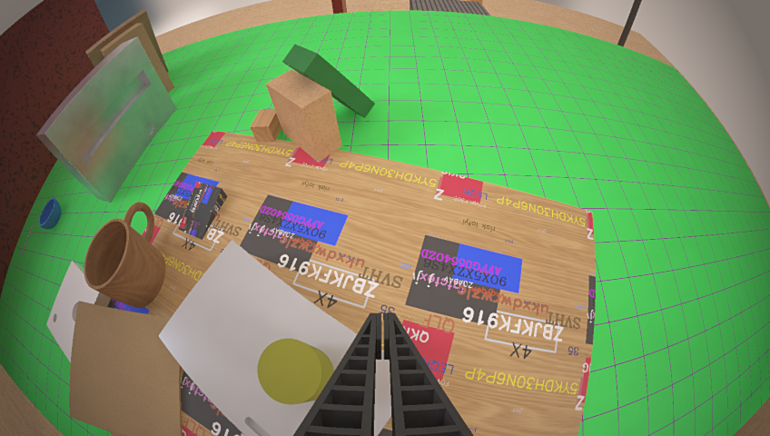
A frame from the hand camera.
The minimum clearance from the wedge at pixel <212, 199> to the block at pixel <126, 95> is 7.7 inches.
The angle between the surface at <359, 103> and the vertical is 0 degrees.
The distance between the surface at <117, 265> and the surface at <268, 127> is 10.4 inches.
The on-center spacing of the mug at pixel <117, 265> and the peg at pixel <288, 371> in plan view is 9.8 inches.
